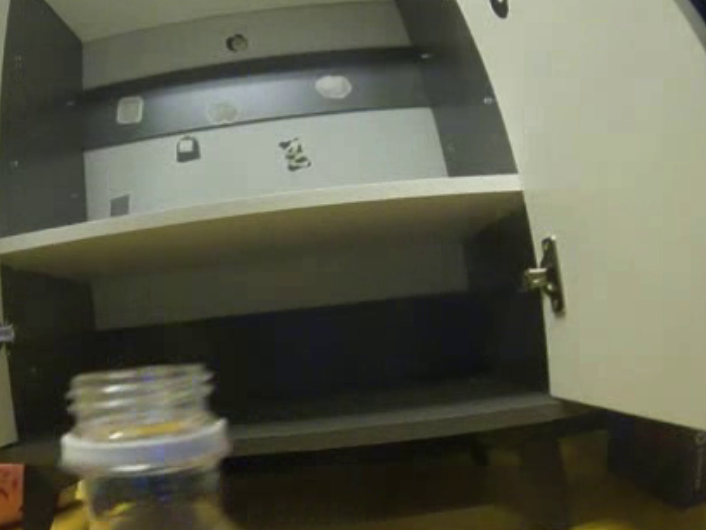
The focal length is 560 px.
### how far away is the point at (672, 295) from the camera in this shot
(A) 149 millimeters
(B) 261 millimeters
B

### the point at (232, 252) further than 250 millimeters from cam
(A) Yes
(B) No
A

### What is the distance between the camera and the cabinet at (255, 219)?
(A) 732 millimeters
(B) 438 millimeters
(C) 262 millimeters
(D) 1224 millimeters
B

### Tell me which of the point at (360, 413) and the point at (191, 186) sits nearer to the lens.
(A) the point at (191, 186)
(B) the point at (360, 413)
B

### How distant is the point at (360, 413) from the point at (191, 186)?
(A) 437 millimeters
(B) 221 millimeters
A

### How far away from the viewer does the point at (597, 274) sit?
(A) 552 millimeters
(B) 903 millimeters
(C) 206 millimeters
(D) 337 millimeters
D

### Can you tell me whether the point at (502, 66) or the point at (246, 376) is closer to the camera?
(A) the point at (502, 66)
(B) the point at (246, 376)
A

